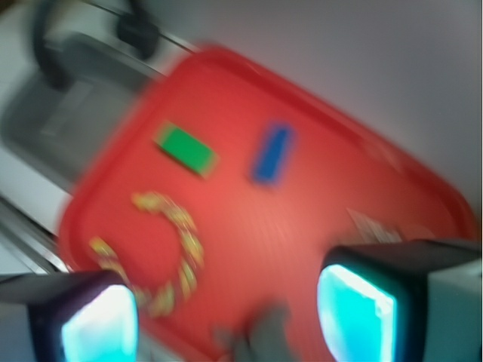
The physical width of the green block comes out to 31 mm.
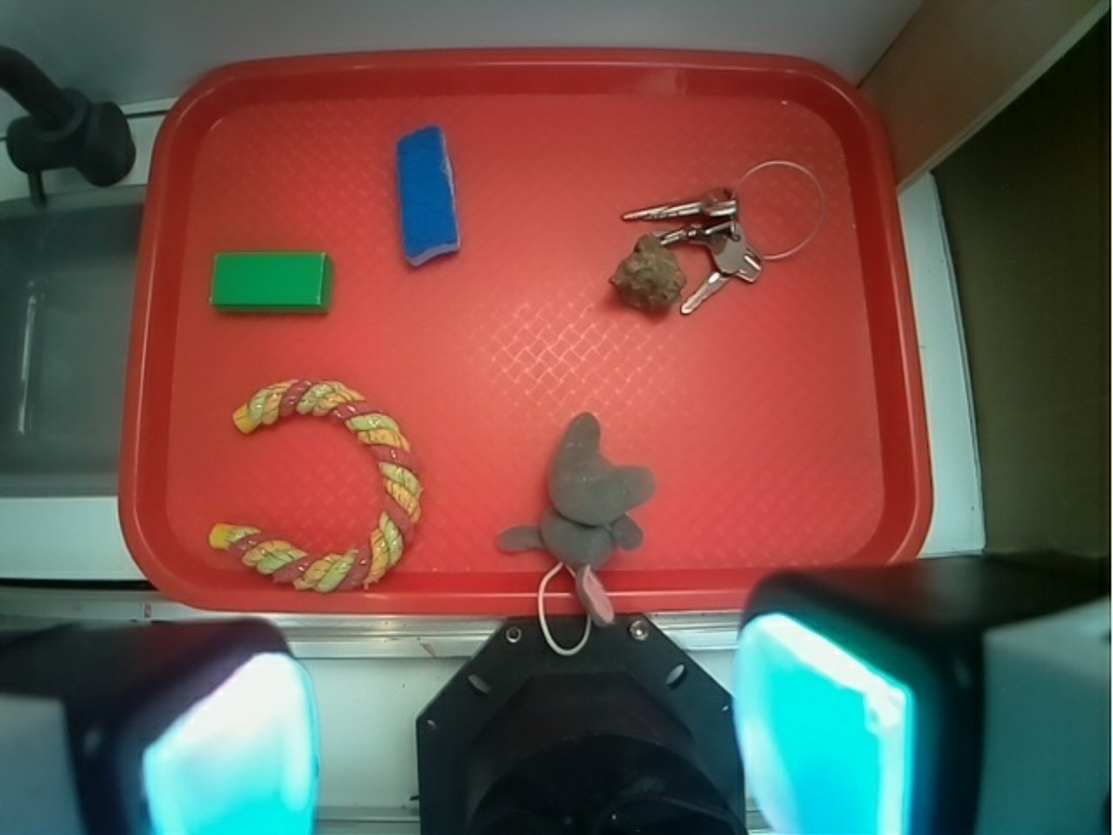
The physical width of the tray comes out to 403 mm.
